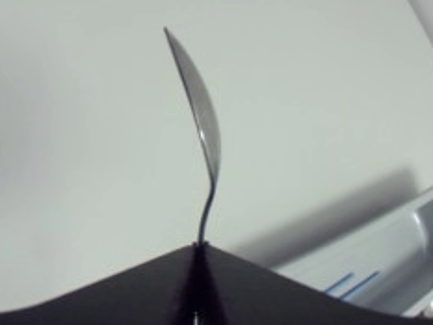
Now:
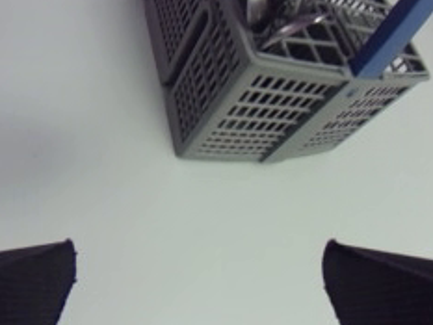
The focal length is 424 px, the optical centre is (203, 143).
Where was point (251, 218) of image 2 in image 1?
out of view
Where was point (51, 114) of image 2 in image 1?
out of view
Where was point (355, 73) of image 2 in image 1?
out of view
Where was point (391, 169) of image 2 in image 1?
out of view
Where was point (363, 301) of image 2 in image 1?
on the gripper
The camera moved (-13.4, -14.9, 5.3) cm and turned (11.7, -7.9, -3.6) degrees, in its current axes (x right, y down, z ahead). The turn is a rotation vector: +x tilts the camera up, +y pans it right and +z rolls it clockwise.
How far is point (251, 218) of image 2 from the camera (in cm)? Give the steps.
In image 1: out of view, so can't triangulate
Estimated depth: about 29.4 cm
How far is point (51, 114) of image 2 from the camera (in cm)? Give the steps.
In image 1: out of view, so can't triangulate
Estimated depth: about 27.6 cm
